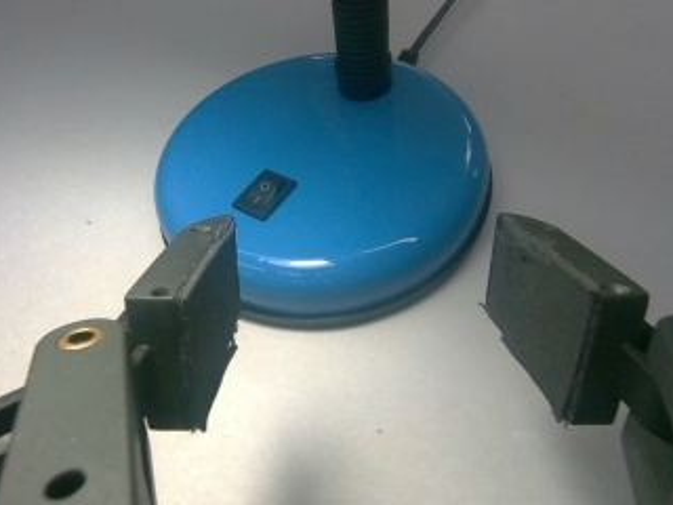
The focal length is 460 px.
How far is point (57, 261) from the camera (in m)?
0.192
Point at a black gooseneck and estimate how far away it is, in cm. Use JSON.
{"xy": [358, 43], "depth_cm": 17.9}
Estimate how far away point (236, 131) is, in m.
0.192
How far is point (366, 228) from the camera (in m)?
0.158
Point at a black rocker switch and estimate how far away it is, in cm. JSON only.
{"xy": [266, 192], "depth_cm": 17.0}
